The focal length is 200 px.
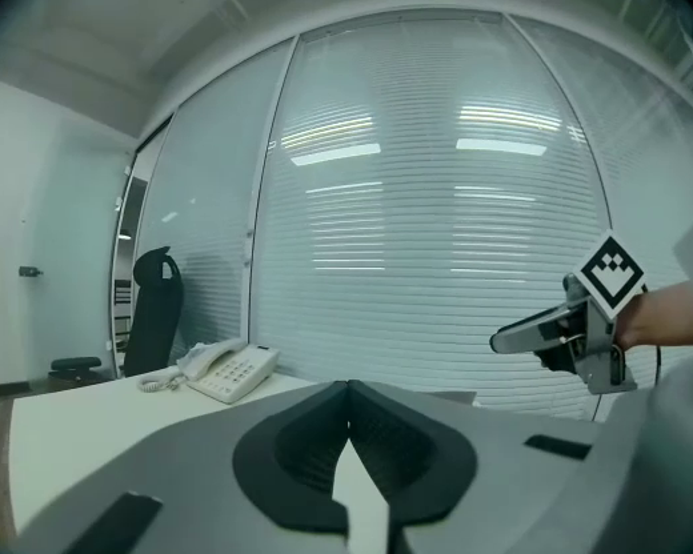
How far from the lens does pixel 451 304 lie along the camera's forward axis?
447 mm

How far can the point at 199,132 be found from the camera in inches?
34.04

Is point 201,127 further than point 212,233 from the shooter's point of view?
Yes

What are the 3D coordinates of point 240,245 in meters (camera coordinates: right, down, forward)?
(-0.365, -0.111, 0.649)

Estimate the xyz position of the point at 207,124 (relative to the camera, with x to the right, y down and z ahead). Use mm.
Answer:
(-772, -865, 848)

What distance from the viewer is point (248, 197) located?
659 millimetres

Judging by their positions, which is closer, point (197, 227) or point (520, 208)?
point (520, 208)

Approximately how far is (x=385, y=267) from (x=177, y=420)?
556mm

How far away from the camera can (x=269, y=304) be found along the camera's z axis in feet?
1.95

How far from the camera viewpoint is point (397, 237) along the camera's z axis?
0.50m

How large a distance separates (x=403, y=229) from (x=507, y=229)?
268 millimetres

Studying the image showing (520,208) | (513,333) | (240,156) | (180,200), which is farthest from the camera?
(180,200)

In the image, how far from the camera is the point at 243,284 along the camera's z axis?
0.61 metres

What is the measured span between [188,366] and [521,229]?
88.9 centimetres

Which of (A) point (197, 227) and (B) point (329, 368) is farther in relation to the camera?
(A) point (197, 227)

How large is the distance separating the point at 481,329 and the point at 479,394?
0.17 metres

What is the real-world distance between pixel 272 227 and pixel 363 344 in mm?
451

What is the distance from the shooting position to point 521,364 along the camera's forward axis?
37.5cm

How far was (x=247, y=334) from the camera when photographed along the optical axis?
1.947 feet

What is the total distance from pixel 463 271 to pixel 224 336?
78.8 centimetres

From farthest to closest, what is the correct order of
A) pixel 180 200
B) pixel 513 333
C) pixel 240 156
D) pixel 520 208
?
pixel 180 200 > pixel 240 156 > pixel 520 208 > pixel 513 333

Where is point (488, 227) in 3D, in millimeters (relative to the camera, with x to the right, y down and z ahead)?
(352, -129, 435)

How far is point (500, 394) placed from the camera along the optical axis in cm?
38.0
